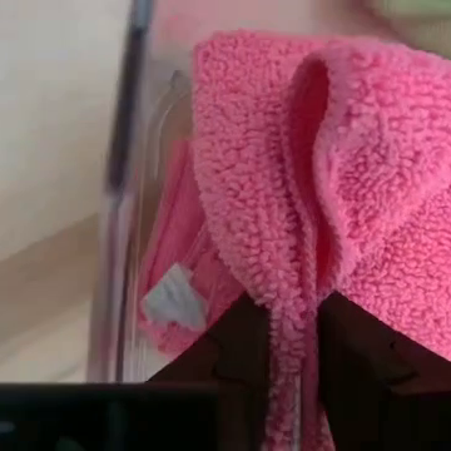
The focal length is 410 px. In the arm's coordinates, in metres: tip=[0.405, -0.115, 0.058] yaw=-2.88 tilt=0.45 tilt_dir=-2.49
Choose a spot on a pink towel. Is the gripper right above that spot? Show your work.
Pink towel: pixel (358, 188)
Spot straight below the gripper: (215, 244)
Gap right in the image ≈ 0.007 m
Gap up in the image ≈ 0.030 m
Image right, in the arm's axes = (cos(yaw), sin(yaw)) = (cos(-2.88), sin(-2.88)) = (-0.966, -0.259)
Image up, in the arm's axes = (-sin(yaw), cos(yaw)) = (0.259, -0.966)
Move = gap right × image right + gap up × image up = 0.007 × (-0.966, -0.259) + 0.030 × (0.259, -0.966) = (0.001, -0.031) m
Goal = tip + move = (0.405, -0.115) + (0.001, -0.031) = (0.406, -0.146) m
Length of the move = √(0.001² + (-0.031)²) = 0.031 m
Lined up (within 0.02 m)? 0.031 ≥ 0.02, so no
